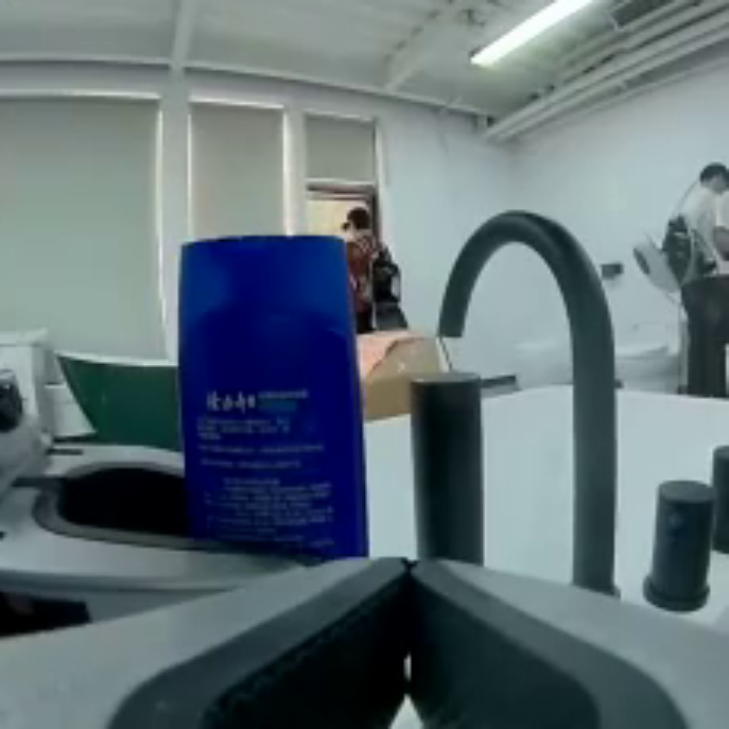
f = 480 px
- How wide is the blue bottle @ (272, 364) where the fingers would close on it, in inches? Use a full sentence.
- The estimated width of the blue bottle @ (272, 364) is 2.1 inches.
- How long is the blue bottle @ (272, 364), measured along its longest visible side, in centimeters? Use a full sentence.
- The longest side of the blue bottle @ (272, 364) is approximately 9.2 centimeters.
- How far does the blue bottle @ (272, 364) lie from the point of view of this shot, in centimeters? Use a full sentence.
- Looking through the camera, the blue bottle @ (272, 364) is about 13.3 centimeters away.
